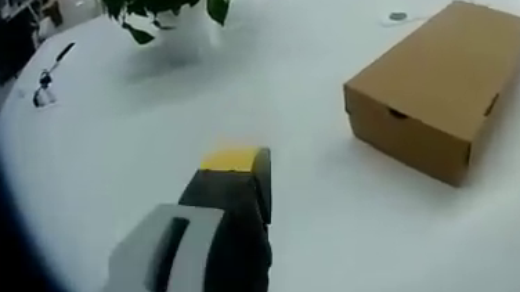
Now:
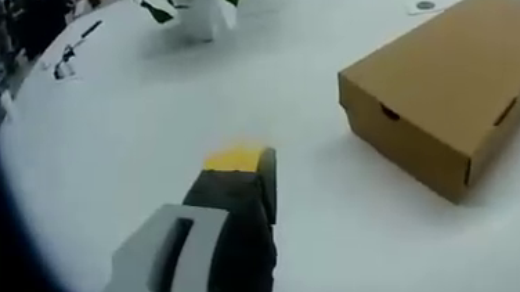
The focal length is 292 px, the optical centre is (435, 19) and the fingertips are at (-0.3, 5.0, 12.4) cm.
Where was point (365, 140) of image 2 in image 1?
[366, 141]
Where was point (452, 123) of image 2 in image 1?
[451, 117]
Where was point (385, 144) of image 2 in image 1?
[385, 143]
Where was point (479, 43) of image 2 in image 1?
[460, 51]
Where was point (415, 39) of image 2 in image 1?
[405, 50]
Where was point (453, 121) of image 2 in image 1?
[451, 116]
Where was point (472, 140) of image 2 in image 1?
[470, 129]
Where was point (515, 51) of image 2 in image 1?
[492, 56]
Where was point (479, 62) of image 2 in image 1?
[463, 67]
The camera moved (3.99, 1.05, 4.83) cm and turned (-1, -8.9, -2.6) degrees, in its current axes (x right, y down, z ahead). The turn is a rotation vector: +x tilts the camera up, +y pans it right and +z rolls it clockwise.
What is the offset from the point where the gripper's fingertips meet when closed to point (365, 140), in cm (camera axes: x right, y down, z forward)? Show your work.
Same point in image 1: (366, 141)
Lens distortion: large, but it mostly cancels out here
Without the rotation = (366, 141) rotated by (1, 8.9, 2.6) degrees = (408, 130)
Shift in x = 408 - 365 = 43 px
Pixels from centre = 408 - 435 = -27 px
Depth = (focal length × move right - pixels from centre × move ahead) / shift = (292 × 3.99 - (-27) × 4.83) / 43 = (1165.08 - (-130.41)) / 43 = 1295.49 / 43 = 30.1 cm
Right of the camera ≈ -7.8 cm
Down from the camera ≈ 13.6 cm
From the fingertips = (right, down, depth) - fingertips = (-7.8, 13.6, 30.1) - (-0.3, 5.0, 12.4) = (-7.5, 8.6, 17.7) cm
Between the fingers? no
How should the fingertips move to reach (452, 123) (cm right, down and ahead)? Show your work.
Same point in image 1: (451, 117)
Lens distortion: small
Without the rotation = (451, 117) rotated by (1, 8.9, 2.6) degrees = (493, 115)
Shift in x = 493 - 452 = 41 px
Pixels from centre = 493 - 435 = 58 px
Depth = (focal length × move right - pixels from centre × move ahead) / shift = (292 × 3.99 - 58 × 4.83) / 41 = (1165.08 - 280.14) / 41 = 884.94 / 41 = 21.6 cm
Right of the camera ≈ 1.4 cm
Down from the camera ≈ 8.1 cm
From the fingertips = (right, down, depth) - fingertips = (1.4, 8.1, 21.6) - (-0.3, 5.0, 12.4) = (1.7, 3.1, 9.2) cm
Between the fingers? no
